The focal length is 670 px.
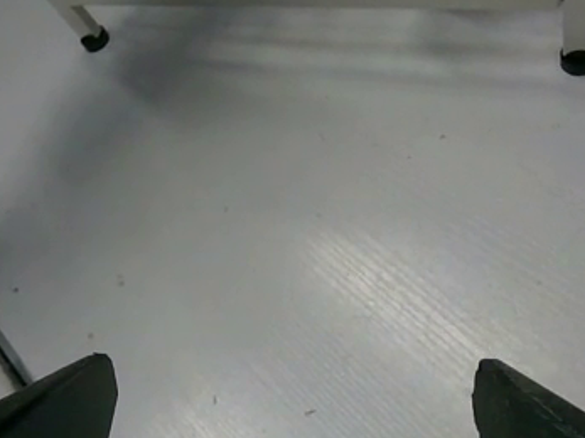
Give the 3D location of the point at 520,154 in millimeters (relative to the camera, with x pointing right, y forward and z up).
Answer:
(129, 377, 36)

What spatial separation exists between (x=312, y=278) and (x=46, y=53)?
0.35 m

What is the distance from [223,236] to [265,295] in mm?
55

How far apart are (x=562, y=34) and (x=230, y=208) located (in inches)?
9.05

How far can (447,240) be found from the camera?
14.44 inches

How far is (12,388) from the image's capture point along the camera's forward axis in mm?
422

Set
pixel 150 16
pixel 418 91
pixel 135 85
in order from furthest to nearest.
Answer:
pixel 150 16, pixel 135 85, pixel 418 91

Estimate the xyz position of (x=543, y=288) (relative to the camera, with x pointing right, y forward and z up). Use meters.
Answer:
(0.129, 0.333, -0.036)

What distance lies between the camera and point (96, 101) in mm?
536

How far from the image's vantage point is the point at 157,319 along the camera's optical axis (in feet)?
1.35

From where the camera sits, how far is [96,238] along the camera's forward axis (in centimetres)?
46.5

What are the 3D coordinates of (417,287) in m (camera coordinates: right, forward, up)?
(0.068, 0.359, -0.038)

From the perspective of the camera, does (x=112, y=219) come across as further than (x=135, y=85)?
No

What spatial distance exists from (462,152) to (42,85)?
0.36 m

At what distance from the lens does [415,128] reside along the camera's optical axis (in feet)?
1.35

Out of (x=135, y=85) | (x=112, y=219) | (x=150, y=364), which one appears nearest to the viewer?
(x=150, y=364)

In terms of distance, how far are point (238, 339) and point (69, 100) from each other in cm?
27.6

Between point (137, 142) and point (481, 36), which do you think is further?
point (137, 142)

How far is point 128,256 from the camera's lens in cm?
44.6

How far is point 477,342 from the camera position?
0.33 m

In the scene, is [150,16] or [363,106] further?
[150,16]

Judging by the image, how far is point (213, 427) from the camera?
36.2cm

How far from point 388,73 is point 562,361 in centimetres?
21.9
